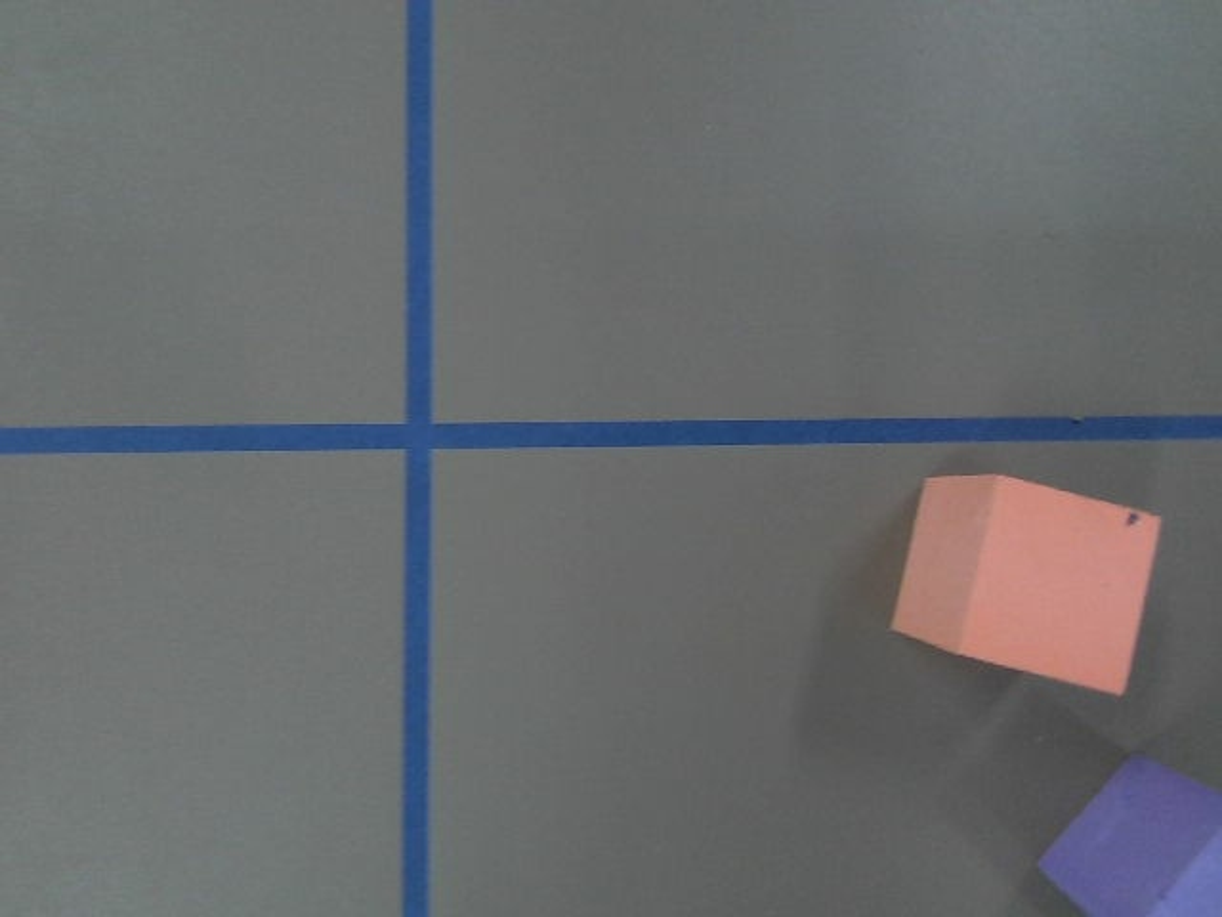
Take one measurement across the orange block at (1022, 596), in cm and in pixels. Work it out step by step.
Physical span ≈ 6.2 cm
Edge pixels: (1005, 666), (1049, 488)
Apparent span = √((1049 − 1005)² + (666 − 488)²) = 183 px
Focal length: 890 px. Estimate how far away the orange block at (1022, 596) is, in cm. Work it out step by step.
Depth = focal length × physical span ÷ apparent span = 890 × 6.2 ÷ 183 = 30.2 cm
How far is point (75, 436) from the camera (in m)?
0.334
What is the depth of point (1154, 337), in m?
0.367
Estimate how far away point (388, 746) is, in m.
0.339
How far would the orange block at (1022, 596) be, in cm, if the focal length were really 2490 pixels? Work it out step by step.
Depth = focal length × physical span ÷ apparent span = 2490 × 6.2 ÷ 183 = 84.4 cm
